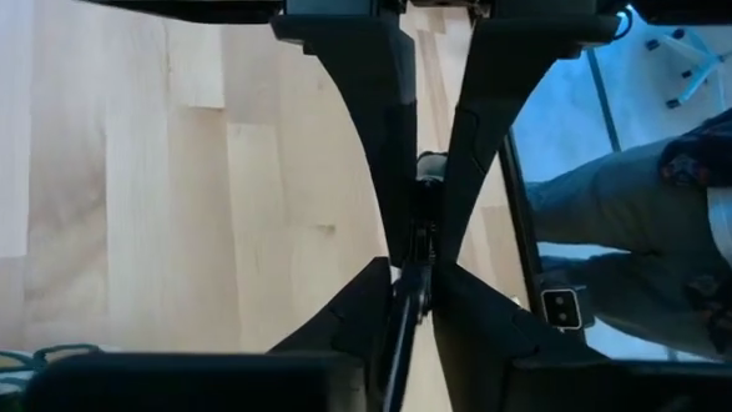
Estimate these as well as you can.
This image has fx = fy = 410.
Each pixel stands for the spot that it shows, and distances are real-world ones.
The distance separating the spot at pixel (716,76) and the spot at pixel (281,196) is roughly 328.3 cm.
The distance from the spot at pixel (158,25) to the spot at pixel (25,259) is 22.3 cm.
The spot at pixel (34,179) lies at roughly 29.9 cm from the camera.
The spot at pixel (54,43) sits 32.6 cm from the camera.
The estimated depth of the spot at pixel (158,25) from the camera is 36.6 cm.
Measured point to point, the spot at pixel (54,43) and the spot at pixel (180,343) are 26.2 cm apart.
